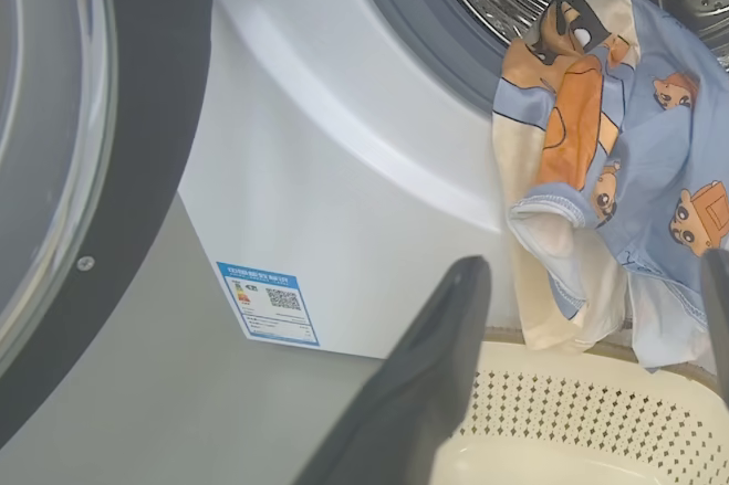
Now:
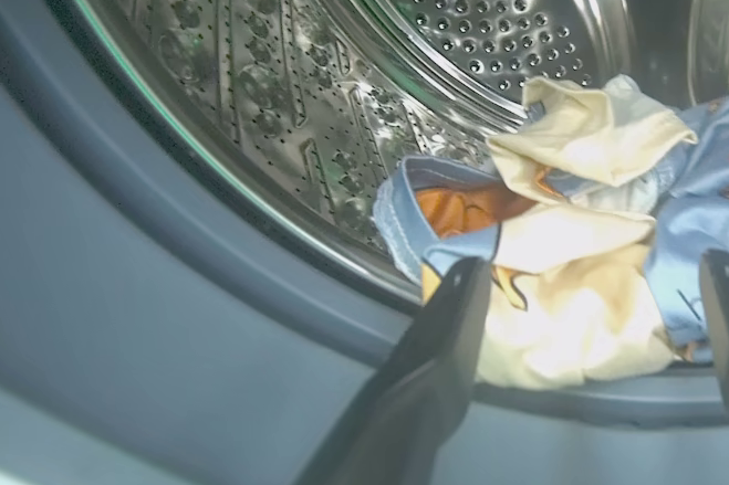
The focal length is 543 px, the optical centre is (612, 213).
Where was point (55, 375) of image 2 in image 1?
out of view
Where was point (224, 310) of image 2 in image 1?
[438, 5]
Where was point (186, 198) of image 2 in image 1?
out of view
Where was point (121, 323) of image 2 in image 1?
out of view
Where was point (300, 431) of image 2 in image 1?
[468, 49]
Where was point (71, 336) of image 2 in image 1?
out of view
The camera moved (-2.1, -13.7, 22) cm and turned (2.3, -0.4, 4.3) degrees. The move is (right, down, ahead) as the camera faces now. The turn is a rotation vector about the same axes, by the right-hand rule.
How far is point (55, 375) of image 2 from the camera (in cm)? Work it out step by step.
In image 1: out of view, so can't triangulate
Depth by eye ≈ 9.3 cm
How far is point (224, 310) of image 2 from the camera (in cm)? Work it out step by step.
In image 1: (438, 5)
Lens distortion: too large to triangulate
Depth by eye ≈ 13.5 cm
